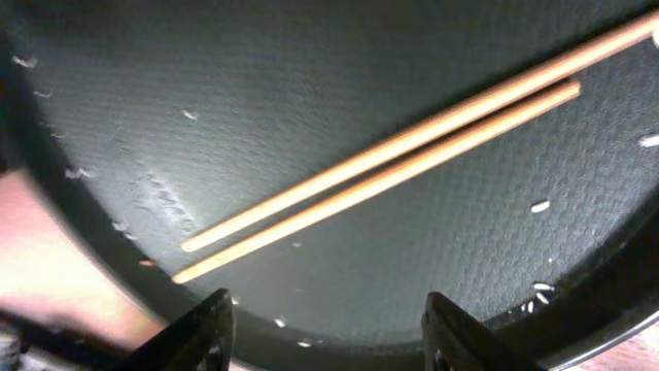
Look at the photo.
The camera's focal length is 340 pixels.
### how much further is the spot at (40, 35) than the spot at (358, 41) from the cam
Approx. 2.3 inches.

### Give me the direct distance from the spot at (358, 41) to the spot at (96, 170).
Approx. 7.9 inches.

### how far the spot at (40, 35) from the spot at (29, 325)
Approx. 12.5 inches.

### How far from the camera would you say the spot at (298, 208) is?
Approx. 7.3 inches.

### checking depth order, the spot at (96, 170) or the spot at (413, 291) nearer the camera?
The spot at (413, 291).

### Which is nearest the camera out of the spot at (375, 267) and the spot at (29, 325)?
The spot at (375, 267).

### Now find how far the spot at (375, 267) is from the spot at (298, 208).
Approx. 2.1 inches.

